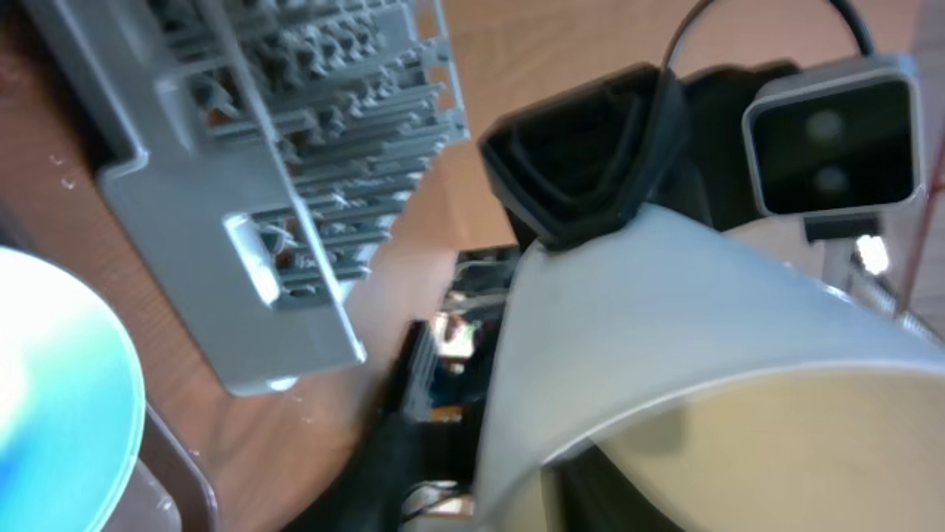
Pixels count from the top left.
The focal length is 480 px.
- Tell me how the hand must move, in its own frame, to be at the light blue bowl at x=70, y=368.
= left 16.8 cm; down 5.2 cm; forward 8.7 cm
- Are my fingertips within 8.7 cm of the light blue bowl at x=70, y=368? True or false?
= false
